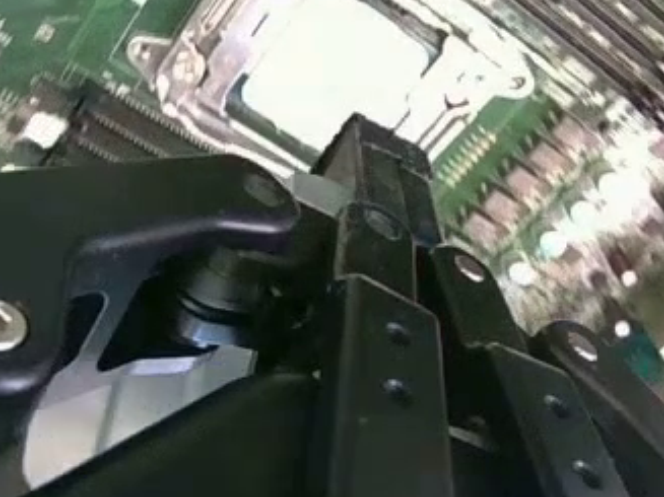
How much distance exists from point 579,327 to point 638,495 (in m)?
0.031

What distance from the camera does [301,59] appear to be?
0.226m

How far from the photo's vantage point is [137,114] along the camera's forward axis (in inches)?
9.46

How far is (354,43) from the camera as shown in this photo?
8.82 inches

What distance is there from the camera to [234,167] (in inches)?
4.58

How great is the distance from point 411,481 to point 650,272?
23.3 cm

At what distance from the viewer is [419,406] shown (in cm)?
8.6

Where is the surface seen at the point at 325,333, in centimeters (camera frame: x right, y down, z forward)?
(-0.1, 1.0, 9.7)

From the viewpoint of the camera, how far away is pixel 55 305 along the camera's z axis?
7.9 cm

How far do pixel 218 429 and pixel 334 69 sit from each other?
0.165 meters

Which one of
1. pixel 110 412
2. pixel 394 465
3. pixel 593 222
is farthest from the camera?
pixel 593 222

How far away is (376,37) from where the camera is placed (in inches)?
8.81

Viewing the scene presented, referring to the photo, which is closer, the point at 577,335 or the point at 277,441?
the point at 277,441

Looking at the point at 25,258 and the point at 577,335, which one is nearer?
the point at 25,258

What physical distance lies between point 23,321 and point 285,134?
172 mm

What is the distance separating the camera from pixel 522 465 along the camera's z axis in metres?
0.088

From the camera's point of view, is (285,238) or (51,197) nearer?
(51,197)

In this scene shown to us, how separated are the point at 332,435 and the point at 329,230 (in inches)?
2.06

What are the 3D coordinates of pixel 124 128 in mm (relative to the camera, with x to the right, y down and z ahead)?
(-63, -36, 242)

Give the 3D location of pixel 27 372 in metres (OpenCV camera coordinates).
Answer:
(-0.027, 0.011, 0.071)

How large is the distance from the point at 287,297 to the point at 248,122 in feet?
0.434

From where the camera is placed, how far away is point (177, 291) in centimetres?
10.9

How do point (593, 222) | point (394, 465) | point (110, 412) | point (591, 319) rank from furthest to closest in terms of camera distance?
point (591, 319), point (593, 222), point (110, 412), point (394, 465)
